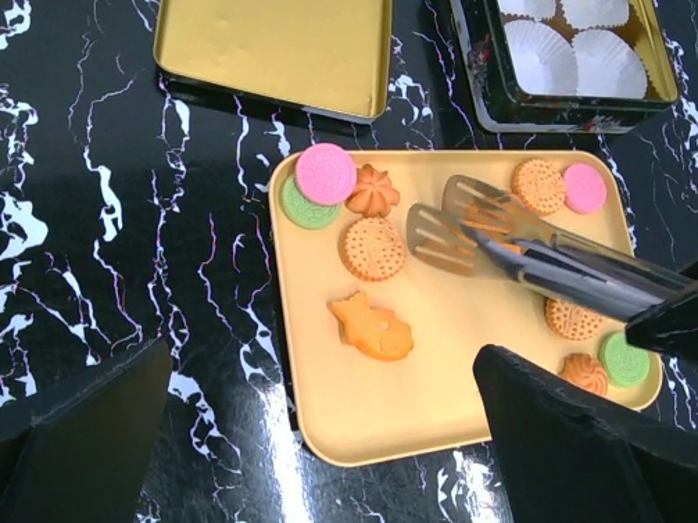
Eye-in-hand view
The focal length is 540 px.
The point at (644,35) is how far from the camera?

50.2 cm

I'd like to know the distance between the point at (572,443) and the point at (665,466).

2.6 cm

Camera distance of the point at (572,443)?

9.9 cm

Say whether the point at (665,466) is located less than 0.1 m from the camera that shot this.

Yes

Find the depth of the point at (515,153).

45.3 cm

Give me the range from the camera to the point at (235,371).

34.9 cm

